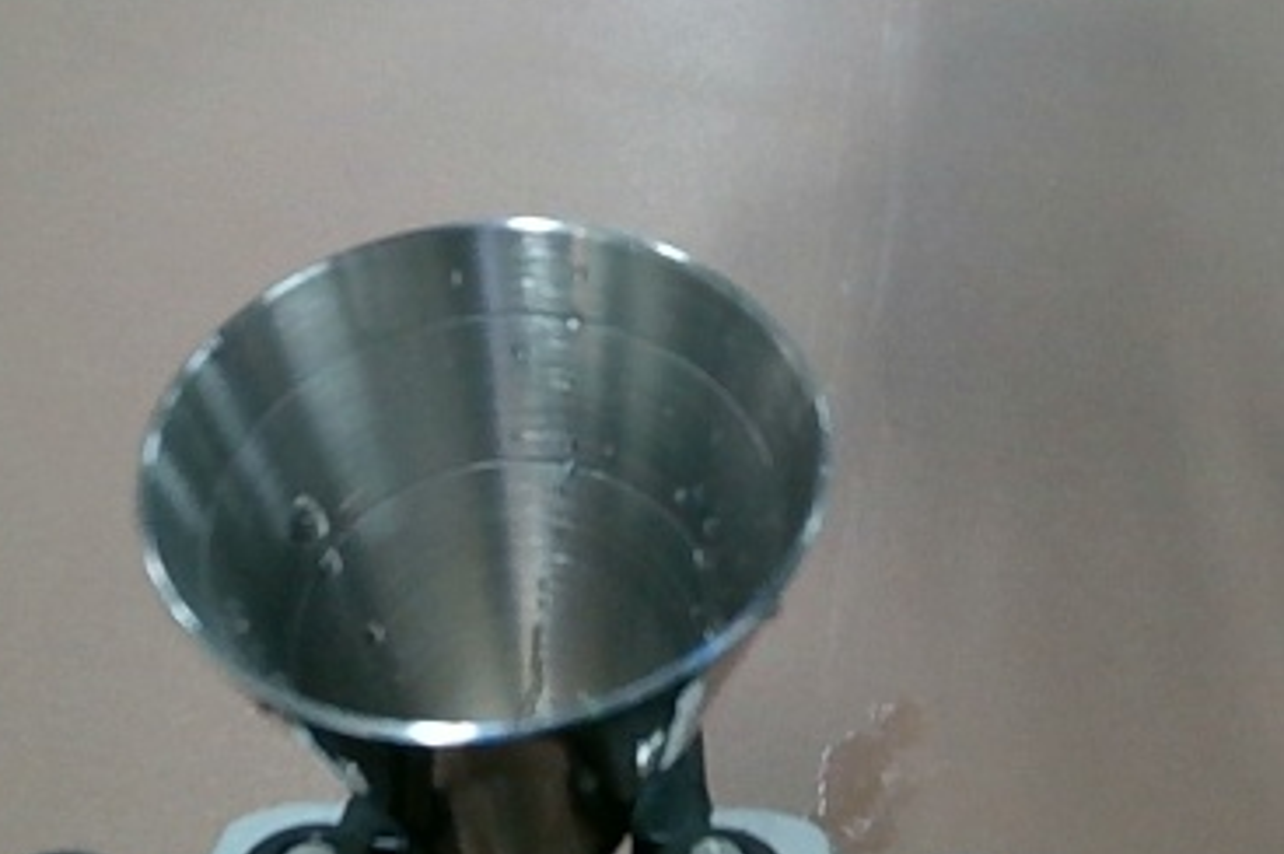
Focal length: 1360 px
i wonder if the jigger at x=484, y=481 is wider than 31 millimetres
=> yes
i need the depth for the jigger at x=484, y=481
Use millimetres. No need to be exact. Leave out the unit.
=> 130
